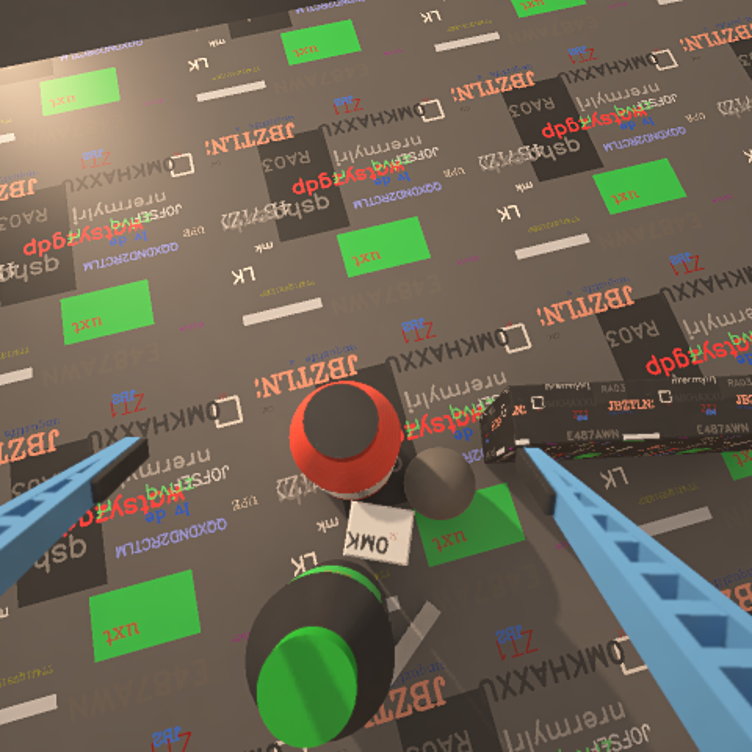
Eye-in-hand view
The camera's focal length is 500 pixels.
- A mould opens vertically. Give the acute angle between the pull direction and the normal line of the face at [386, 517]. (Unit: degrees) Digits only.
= 1
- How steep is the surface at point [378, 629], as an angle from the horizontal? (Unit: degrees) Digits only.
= 60
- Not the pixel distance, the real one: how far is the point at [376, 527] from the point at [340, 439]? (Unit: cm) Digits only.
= 4
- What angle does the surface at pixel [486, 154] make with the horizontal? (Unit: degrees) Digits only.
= 0
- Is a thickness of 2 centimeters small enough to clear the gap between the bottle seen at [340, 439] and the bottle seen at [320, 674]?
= yes
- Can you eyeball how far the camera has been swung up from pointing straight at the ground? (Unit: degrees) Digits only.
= 17
